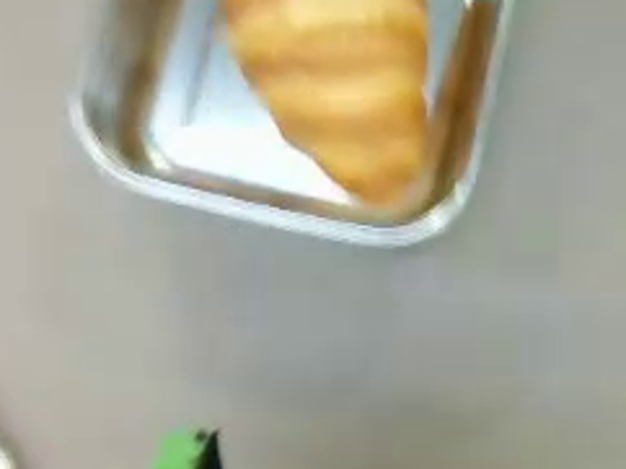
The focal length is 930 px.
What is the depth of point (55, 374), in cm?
31.3
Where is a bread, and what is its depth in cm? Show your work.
Location: (329, 9)
Endpoints: (223, 17), (428, 10)
Span in pixels = √((428 − 223)² + (17 − 10)²) = 205 px
Actual span ≈ 6.9 cm
Depth = focal length × actual span ÷ span in pixels = 930 × 6.9 ÷ 205 = 31.3 cm
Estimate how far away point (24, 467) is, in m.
0.307
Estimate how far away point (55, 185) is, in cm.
32.2
